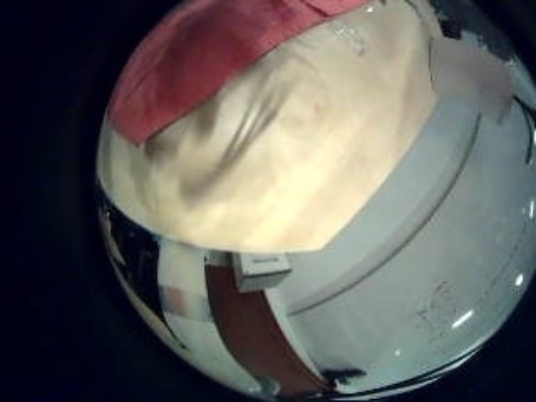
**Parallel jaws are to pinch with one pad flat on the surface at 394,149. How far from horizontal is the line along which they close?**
90°

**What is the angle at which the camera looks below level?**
46°

